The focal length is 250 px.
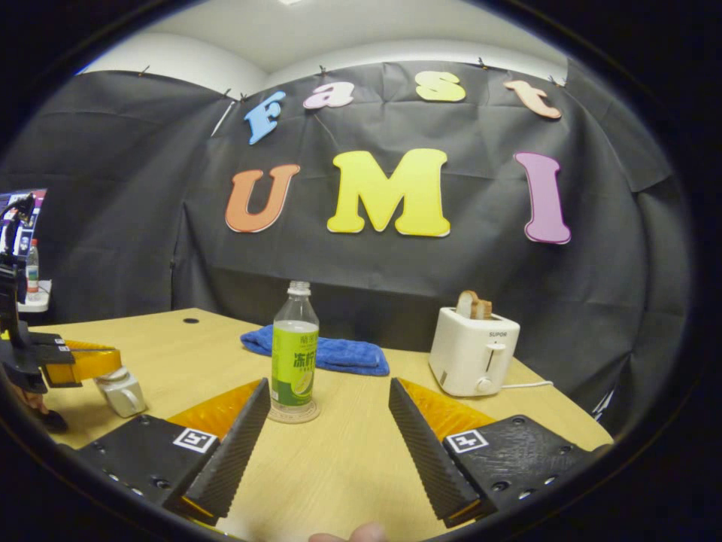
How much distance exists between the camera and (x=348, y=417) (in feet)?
0.985

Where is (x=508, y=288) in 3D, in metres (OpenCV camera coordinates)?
(0.384, 0.048, 0.540)

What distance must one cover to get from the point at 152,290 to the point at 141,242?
25.4 cm

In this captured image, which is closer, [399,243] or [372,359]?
[372,359]

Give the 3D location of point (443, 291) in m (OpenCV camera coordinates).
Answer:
(0.212, 0.059, 0.593)

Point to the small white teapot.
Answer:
[120,391]

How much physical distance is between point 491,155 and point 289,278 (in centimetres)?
76.6

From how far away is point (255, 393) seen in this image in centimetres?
10.6

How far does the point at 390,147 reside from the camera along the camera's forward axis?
26.98 inches

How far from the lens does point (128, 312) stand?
645mm

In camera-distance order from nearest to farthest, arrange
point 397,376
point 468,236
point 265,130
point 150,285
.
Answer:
point 397,376 < point 468,236 < point 150,285 < point 265,130

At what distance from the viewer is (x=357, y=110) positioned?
0.755 meters

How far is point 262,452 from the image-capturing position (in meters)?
0.186

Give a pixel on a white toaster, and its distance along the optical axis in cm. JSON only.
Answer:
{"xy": [472, 351], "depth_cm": 35.4}

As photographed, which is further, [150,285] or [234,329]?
[150,285]

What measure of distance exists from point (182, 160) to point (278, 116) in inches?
22.51

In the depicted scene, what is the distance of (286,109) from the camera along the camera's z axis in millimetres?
891

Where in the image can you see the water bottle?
(294,352)

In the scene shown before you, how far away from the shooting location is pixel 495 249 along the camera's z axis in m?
0.550

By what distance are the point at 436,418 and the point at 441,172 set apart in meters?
0.698
